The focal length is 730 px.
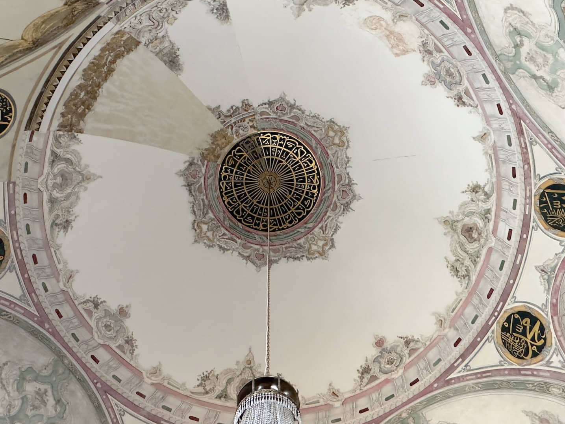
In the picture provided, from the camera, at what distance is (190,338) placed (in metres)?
11.8

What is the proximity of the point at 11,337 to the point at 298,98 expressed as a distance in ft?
18.3

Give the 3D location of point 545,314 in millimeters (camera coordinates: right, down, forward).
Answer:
(3638, 1417, 10202)

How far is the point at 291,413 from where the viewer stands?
7.82 metres

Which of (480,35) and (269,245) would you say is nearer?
(480,35)

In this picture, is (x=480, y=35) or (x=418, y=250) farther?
(x=418, y=250)

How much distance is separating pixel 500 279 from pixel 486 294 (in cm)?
32

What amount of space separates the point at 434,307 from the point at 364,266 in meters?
1.29

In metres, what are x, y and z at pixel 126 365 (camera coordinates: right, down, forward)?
(-2.37, 2.34, 11.07)

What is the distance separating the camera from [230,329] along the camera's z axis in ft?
39.4

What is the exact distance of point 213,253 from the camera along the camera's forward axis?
1198 cm

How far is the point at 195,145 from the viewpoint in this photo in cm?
1135

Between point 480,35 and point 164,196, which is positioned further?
point 164,196

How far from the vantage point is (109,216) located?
37.1ft

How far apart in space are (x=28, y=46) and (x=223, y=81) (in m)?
3.12

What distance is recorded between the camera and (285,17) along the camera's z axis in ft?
34.1

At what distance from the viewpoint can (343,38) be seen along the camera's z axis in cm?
1056

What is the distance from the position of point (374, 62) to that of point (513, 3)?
8.33 feet

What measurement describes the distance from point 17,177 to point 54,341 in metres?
2.43

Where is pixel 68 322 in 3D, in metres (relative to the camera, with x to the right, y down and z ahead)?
(-3.16, 1.63, 10.71)

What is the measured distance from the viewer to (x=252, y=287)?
1211 centimetres
